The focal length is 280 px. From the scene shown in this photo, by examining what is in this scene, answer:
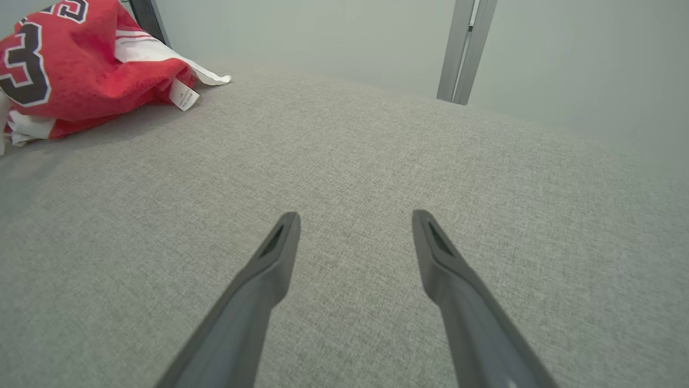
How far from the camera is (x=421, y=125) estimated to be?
29.5 centimetres

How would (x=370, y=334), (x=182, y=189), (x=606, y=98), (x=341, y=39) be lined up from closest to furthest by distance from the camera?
(x=370, y=334) → (x=182, y=189) → (x=606, y=98) → (x=341, y=39)

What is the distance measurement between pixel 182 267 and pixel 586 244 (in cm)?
25.3

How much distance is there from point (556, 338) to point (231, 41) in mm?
1048

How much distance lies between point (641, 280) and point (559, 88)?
53.9 cm

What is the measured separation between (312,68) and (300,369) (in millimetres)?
809

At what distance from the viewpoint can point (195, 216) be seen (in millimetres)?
198

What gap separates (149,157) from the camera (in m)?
0.254

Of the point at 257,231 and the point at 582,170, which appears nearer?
the point at 257,231

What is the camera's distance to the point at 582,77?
20.61 inches

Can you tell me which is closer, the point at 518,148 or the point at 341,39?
the point at 518,148

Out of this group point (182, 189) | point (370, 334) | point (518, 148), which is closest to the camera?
point (370, 334)

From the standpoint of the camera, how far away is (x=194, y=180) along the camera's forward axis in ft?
0.745

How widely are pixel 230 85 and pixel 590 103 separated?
0.657 meters

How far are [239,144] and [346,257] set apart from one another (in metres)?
0.161

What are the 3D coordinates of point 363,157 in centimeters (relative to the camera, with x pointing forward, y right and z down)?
(24.5, 1.6, -3.1)

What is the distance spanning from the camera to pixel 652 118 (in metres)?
0.500

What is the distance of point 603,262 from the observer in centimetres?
16.4

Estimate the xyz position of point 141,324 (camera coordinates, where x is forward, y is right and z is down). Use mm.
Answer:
(147, -109, 70)

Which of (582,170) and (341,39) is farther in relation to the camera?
(341,39)

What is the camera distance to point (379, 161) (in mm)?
239

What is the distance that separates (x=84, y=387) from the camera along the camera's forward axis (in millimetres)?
129

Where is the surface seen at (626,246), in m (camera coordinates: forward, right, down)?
(0.174, 0.181, 0.033)
